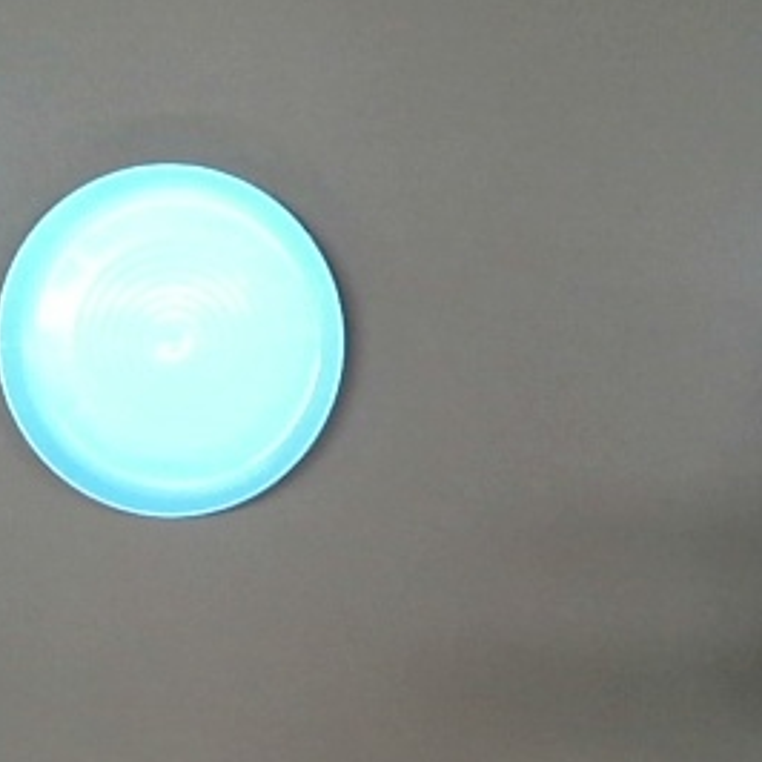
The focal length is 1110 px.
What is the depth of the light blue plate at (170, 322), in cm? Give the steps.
Real span: about 18.5 cm
Opposite edges: (47, 217), (294, 464)
Span in the image = sqrt((294 - 47)^2 + (464 - 217)^2) = 349 px
Depth = focal length * real span / span in the image = 1110 * 18.5 / 349 = 58.8 cm
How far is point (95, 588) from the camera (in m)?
0.620
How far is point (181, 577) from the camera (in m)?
0.618
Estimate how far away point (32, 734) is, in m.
0.630
